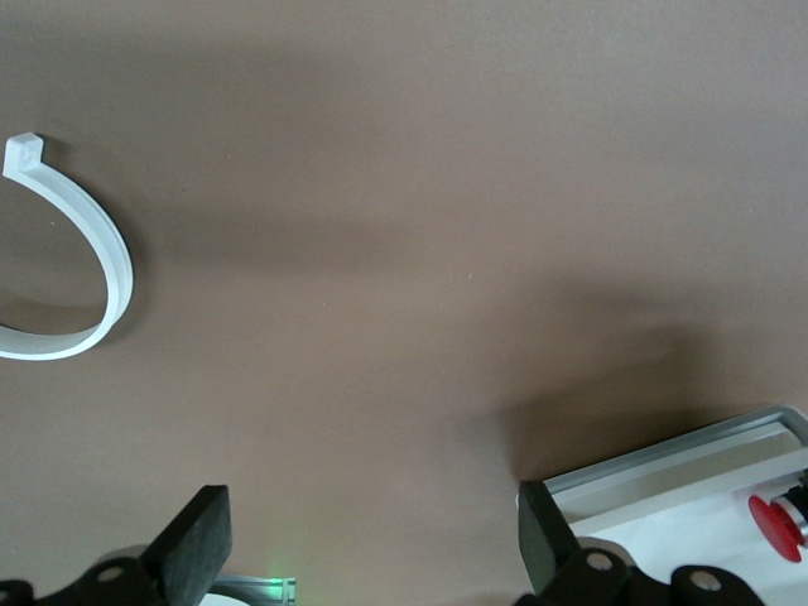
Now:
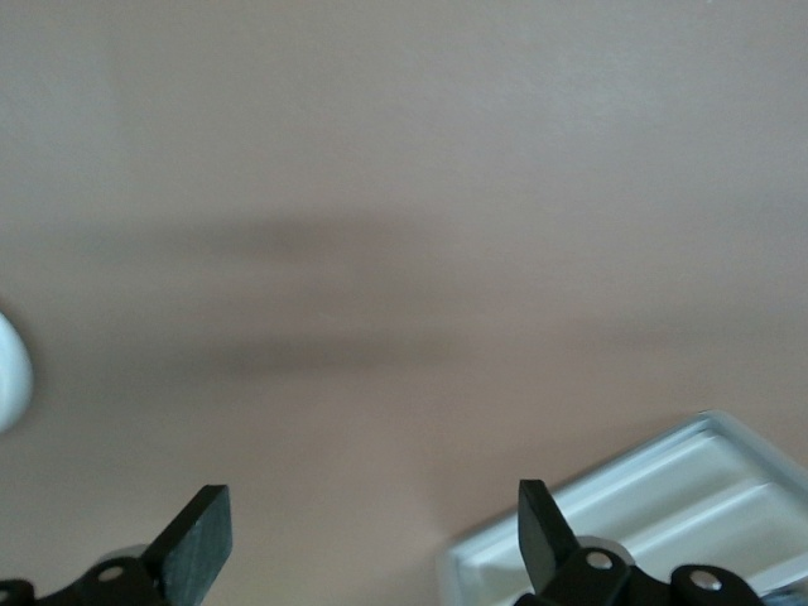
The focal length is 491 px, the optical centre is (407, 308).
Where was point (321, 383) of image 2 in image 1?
[451, 340]
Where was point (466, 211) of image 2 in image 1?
[652, 193]
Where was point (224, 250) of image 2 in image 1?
[387, 194]
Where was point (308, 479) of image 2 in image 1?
[412, 424]
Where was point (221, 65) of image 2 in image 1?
out of view
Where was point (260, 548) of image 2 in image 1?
[349, 478]
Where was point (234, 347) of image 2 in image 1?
[372, 295]
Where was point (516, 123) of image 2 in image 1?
[739, 107]
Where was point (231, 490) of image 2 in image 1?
[334, 426]
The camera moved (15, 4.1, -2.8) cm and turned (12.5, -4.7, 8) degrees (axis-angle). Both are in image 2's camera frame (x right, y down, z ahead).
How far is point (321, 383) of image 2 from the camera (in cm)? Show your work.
Same point in image 1: (451, 340)
Lens distortion: small
With the camera's turn undone = (451, 340) rotated by (-12.5, 4.7, -8) degrees = (506, 442)
Shift in x = 506 - 321 = 185 px
Pixels from centre = 506 - 407 = 99 px
Depth = (focal length * move right - pixels from centre * move ahead) / shift = (491 * 15 - 99 * (-2.8)) / 185 = (7365 - (-277.2)) / 185 = 7642.2 / 185 = 41.3 cm
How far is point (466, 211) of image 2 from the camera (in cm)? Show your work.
Same point in image 1: (652, 193)
Lens distortion: small
With the camera's turn undone = (652, 193) rotated by (-12.5, 4.7, -8) degrees = (683, 264)
Shift in x = 683 - 466 = 217 px
Pixels from centre = 683 - 407 = 276 px
Depth = (focal length * move right - pixels from centre * move ahead) / shift = (491 * 15 - 276 * (-2.8)) / 217 = (7365 - (-772.8)) / 217 = 8137.8 / 217 = 37.5 cm
